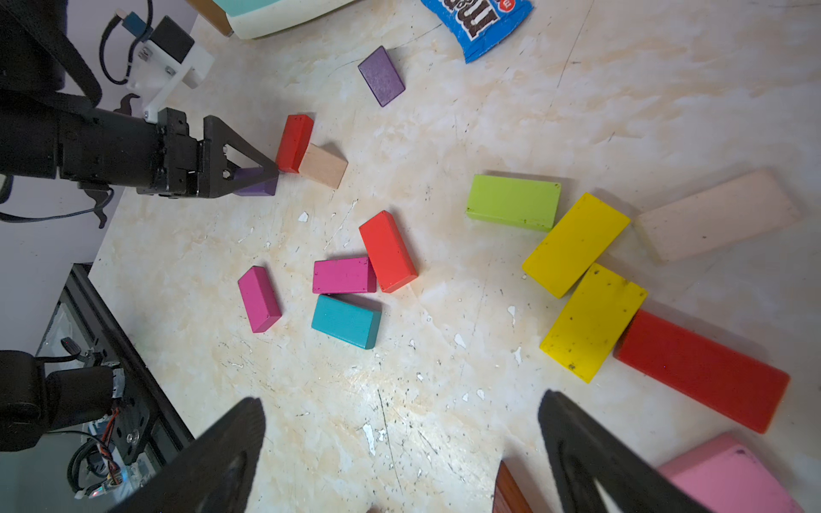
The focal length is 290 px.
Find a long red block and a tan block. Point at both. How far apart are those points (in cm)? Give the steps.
Long red block: pixel (701, 368), depth: about 14.8 cm
Tan block: pixel (323, 165), depth: about 29.0 cm
Gap across the image: about 26.8 cm
Depth gap = 29.0 - 14.8 = 14.2 cm
Total distance = sqrt(gap across the image^2 + depth gap^2) = sqrt(26.8^2 + 14.2^2) = 30.3 cm
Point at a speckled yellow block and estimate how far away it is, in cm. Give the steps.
Location: (593, 322)
Edge pixels: (564, 366), (621, 277)
Size in pixels = sqrt((621 - 564)^2 + (366 - 277)^2) = 106 px
True size: about 6.0 cm
Depth = focal length * true size / size in pixels = 290 * 6.0 / 106 = 16.4 cm
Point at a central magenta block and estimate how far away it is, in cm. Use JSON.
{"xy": [343, 275], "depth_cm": 25.8}
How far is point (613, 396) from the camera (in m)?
0.17
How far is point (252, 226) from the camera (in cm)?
34.4
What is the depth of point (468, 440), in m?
0.20
